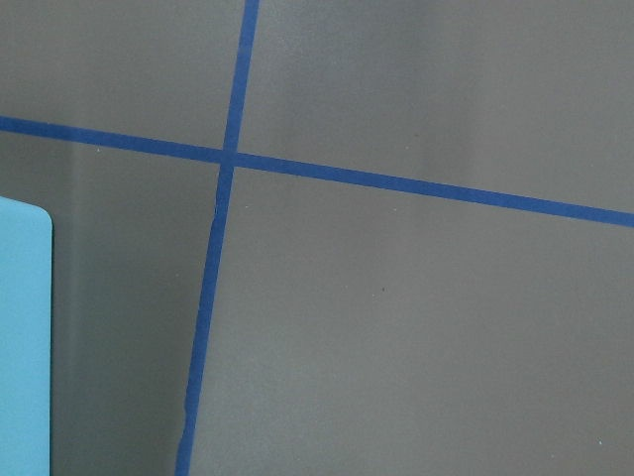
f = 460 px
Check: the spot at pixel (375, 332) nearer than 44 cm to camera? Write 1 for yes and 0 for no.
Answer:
1
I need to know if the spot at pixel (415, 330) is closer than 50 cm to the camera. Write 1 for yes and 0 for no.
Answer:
1
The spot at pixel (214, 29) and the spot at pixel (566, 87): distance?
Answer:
26.3 cm
